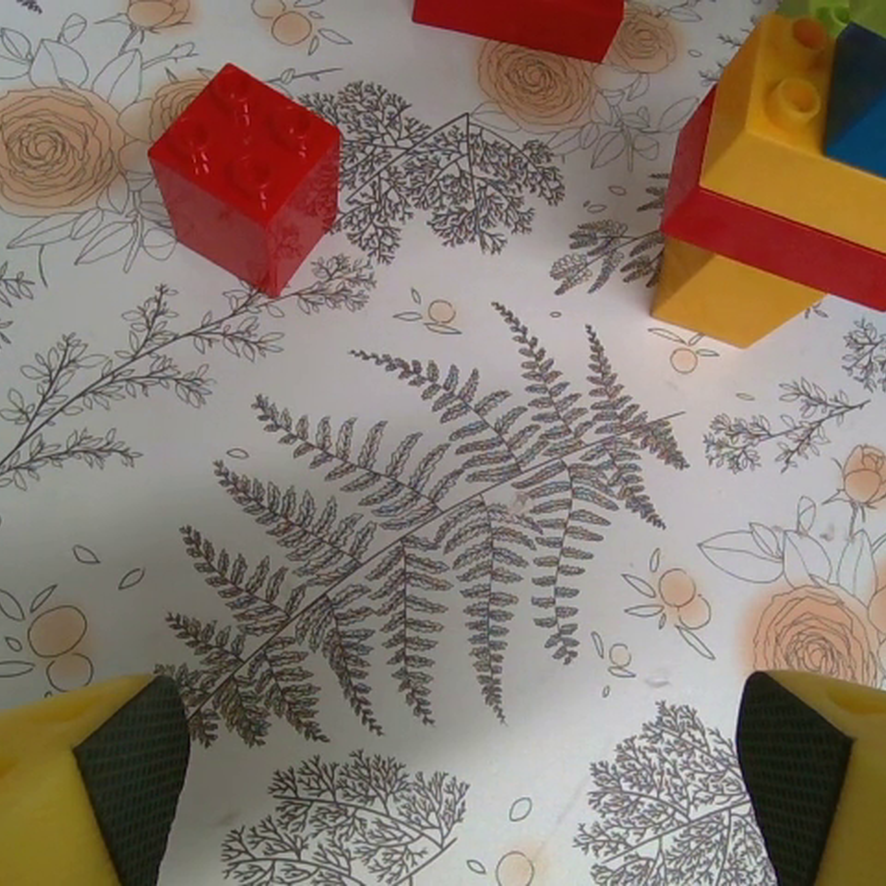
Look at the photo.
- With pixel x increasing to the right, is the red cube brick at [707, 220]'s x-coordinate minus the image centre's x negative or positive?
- positive
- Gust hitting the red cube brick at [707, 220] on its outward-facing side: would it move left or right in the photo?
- left
